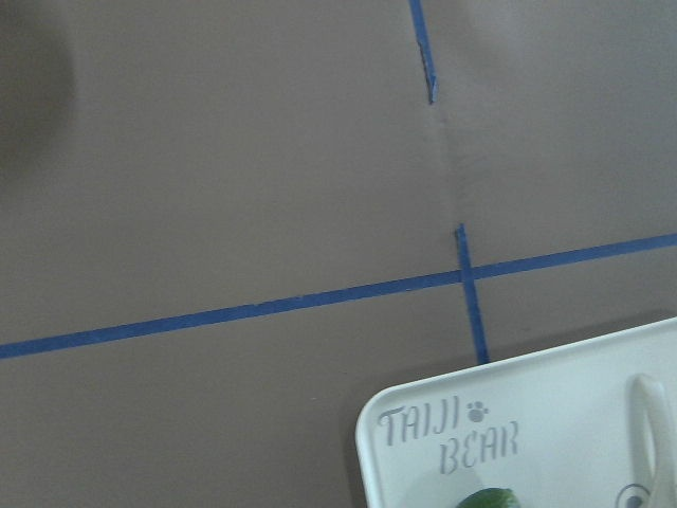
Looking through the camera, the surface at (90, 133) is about 37.5 centimetres away.
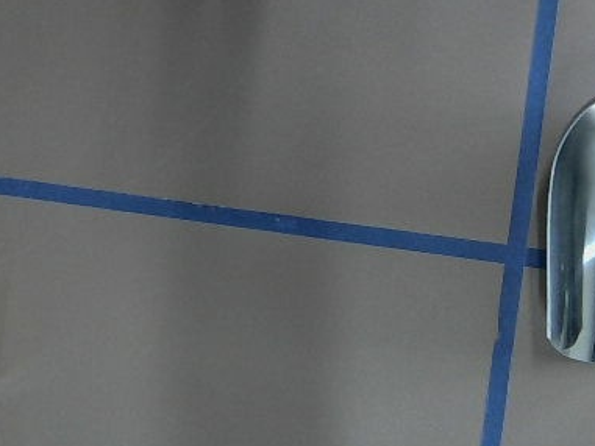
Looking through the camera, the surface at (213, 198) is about 39.3 centimetres away.
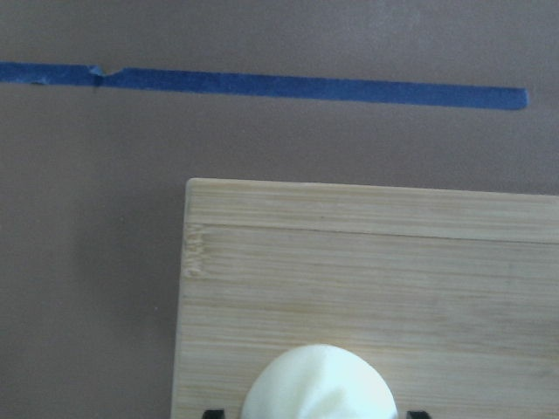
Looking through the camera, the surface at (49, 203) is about 19.0 centimetres away.
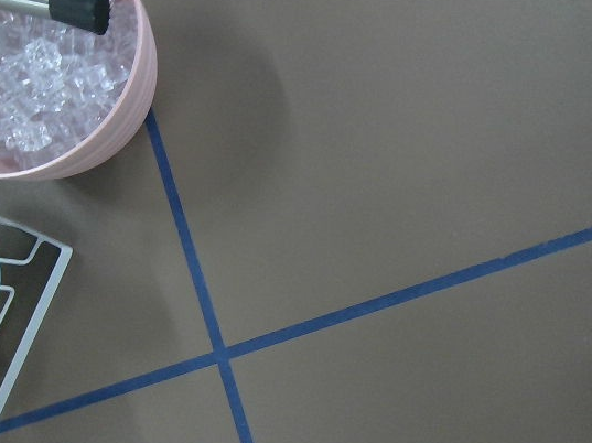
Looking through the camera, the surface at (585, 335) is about 37.1 centimetres away.
